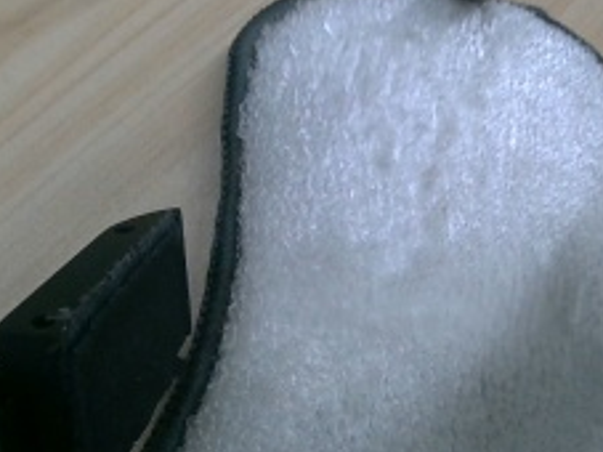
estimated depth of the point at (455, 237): 3.8 inches
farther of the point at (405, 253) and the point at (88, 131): The point at (88, 131)
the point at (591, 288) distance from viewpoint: 3.8 inches
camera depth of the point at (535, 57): 5.2 inches
